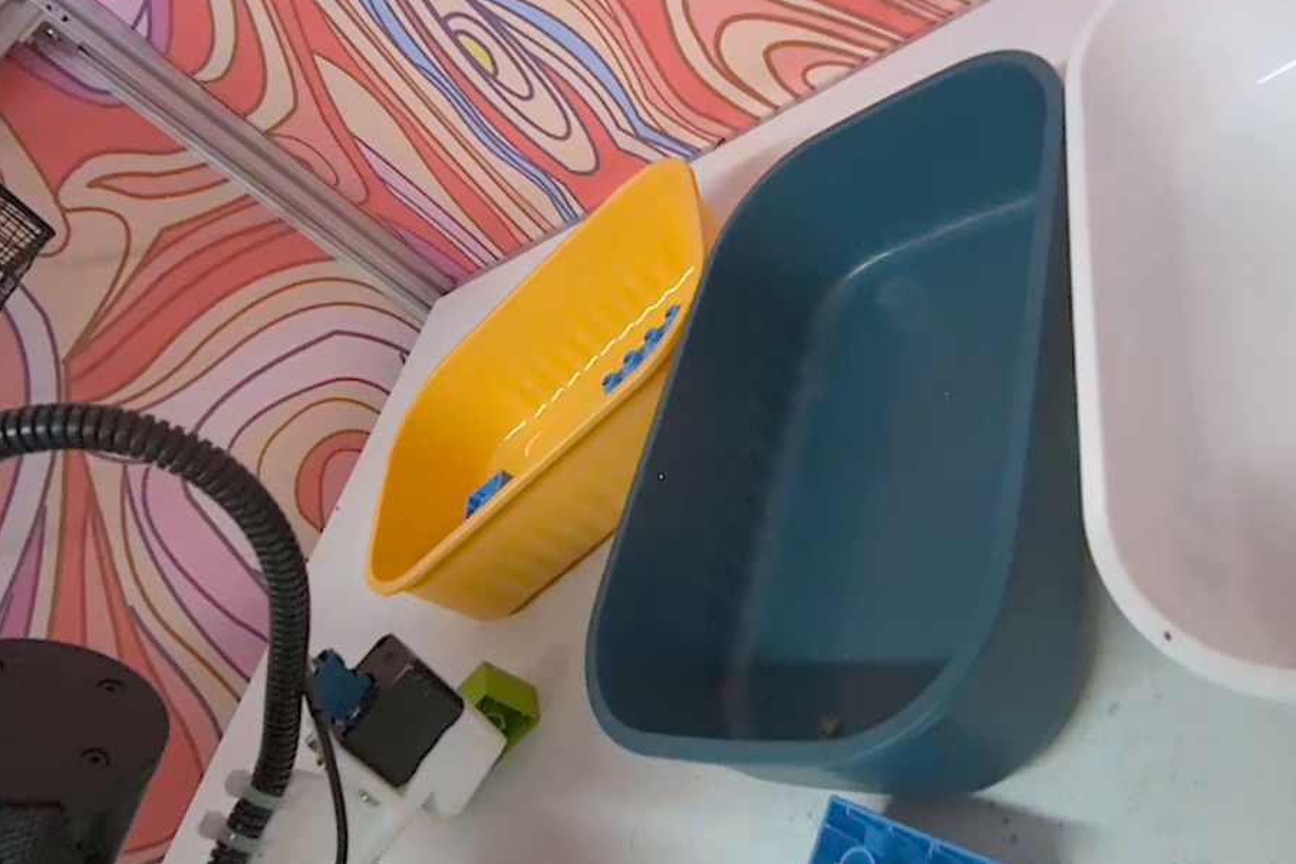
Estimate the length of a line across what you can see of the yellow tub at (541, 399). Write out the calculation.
Actual size ≈ 21.7 cm
Opposite edges: (462, 613), (601, 207)
Size in pixels = sqrt((601 - 462)^2 + (613 - 207)^2) = 429 px
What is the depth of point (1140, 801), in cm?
24.9
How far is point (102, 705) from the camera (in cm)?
24.4
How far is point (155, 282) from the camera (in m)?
0.783
